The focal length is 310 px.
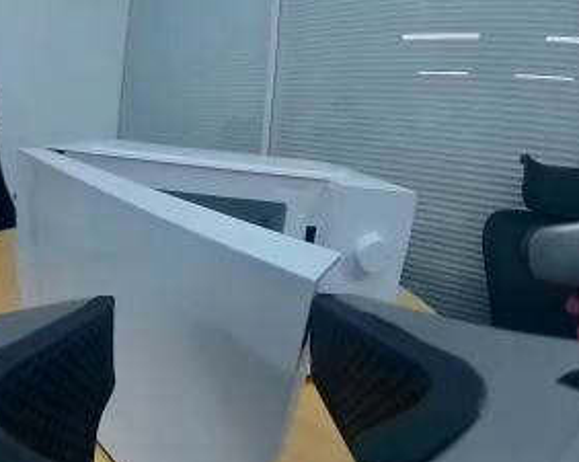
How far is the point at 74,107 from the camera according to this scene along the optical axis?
56.62 inches

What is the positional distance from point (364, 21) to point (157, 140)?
113.2 cm

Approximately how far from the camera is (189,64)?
125.4 cm

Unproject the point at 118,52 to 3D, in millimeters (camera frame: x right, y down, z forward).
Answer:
(-1020, -1058, 1460)

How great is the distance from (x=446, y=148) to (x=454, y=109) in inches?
4.62

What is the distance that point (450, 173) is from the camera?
35.63 inches

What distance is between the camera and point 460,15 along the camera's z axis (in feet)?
2.51

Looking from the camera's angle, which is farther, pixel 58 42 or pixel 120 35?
pixel 120 35

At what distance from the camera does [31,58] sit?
1.13 meters

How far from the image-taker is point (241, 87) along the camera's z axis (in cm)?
116.0

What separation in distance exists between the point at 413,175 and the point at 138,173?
33.60 inches

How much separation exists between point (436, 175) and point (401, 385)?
0.97 m

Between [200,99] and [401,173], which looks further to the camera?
[200,99]

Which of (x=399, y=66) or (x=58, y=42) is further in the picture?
(x=58, y=42)

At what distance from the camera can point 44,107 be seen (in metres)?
1.28

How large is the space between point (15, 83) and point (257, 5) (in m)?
1.37

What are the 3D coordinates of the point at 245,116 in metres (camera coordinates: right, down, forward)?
(-0.169, -0.460, 1.181)

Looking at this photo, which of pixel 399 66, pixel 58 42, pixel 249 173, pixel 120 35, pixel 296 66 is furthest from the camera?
pixel 120 35

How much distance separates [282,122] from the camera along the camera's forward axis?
1117 millimetres

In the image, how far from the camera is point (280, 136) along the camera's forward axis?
3.715 feet

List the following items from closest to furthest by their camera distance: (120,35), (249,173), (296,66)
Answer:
(249,173)
(296,66)
(120,35)

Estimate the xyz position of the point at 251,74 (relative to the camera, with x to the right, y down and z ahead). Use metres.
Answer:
(-0.135, -0.620, 1.126)

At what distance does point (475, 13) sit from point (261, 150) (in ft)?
2.85
